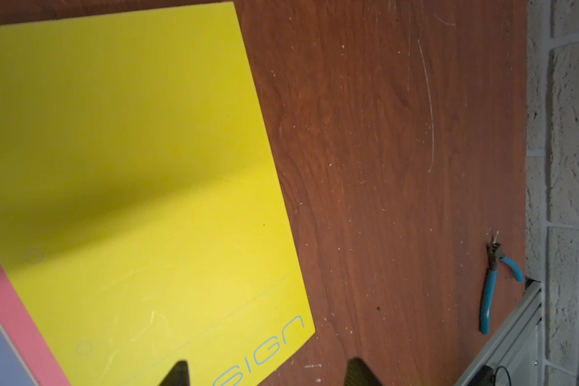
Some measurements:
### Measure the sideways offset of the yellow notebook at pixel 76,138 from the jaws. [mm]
Left: 89 millimetres

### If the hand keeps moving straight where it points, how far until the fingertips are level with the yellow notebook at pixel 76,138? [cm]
6.6 centimetres

